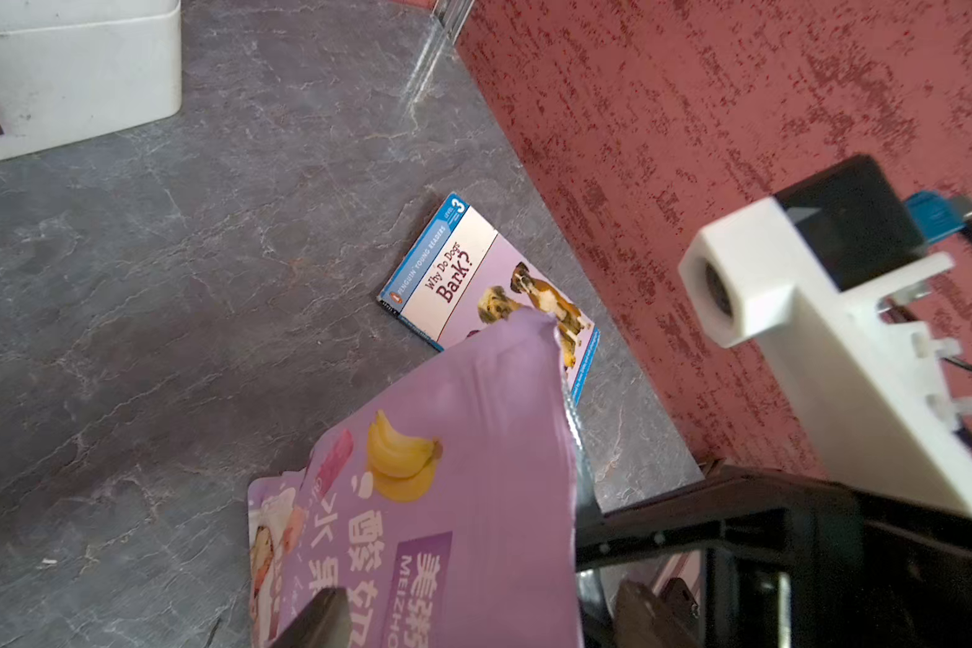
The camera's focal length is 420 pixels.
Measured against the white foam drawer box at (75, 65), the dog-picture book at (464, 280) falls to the right in the image.
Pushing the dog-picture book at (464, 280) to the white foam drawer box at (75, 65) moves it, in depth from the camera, closer
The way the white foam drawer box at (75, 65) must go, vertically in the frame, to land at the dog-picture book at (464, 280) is down.
